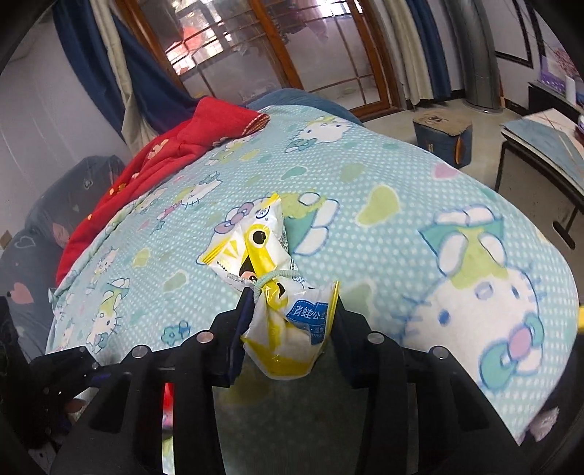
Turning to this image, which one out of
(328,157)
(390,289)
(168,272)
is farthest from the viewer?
(328,157)

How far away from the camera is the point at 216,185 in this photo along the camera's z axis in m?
0.30

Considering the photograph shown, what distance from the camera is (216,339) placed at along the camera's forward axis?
0.246ft

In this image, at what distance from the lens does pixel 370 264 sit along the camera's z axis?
12.9cm

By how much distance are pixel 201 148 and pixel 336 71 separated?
162.1cm

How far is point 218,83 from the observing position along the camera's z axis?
1316 mm

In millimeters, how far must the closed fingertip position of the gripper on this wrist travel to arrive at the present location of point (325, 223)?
67

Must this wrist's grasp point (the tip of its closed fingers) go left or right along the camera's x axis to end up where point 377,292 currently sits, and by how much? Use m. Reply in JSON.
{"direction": "right", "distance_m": 0.047}

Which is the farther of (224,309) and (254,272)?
(224,309)

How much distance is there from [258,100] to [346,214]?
1.34m

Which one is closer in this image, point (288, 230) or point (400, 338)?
point (400, 338)

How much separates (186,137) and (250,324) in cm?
48.9

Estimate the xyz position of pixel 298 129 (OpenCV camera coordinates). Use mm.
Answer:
(13, -170, 318)

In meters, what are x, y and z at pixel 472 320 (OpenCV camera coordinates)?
(0.088, 0.039, 0.076)

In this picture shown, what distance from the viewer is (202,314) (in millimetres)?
152

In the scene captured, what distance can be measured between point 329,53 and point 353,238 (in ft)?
6.20

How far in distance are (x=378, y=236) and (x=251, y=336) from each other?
9.9 cm

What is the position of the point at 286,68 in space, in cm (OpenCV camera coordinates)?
(-2.9, -125.7, 129.9)

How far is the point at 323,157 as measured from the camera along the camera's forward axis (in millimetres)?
232

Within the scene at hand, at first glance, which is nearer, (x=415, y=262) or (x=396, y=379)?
(x=396, y=379)

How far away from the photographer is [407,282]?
0.11 meters

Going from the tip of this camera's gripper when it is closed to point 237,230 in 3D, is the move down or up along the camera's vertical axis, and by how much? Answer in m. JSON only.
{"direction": "up", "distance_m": 0.043}

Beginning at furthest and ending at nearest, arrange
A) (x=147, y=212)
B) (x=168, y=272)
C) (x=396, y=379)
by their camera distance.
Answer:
(x=147, y=212) → (x=168, y=272) → (x=396, y=379)

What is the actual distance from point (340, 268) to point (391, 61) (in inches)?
79.28

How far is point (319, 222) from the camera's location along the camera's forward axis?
0.17m

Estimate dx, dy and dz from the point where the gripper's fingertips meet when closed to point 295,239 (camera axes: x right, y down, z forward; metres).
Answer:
(0.003, -0.037, 0.039)

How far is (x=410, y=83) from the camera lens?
1.27 m
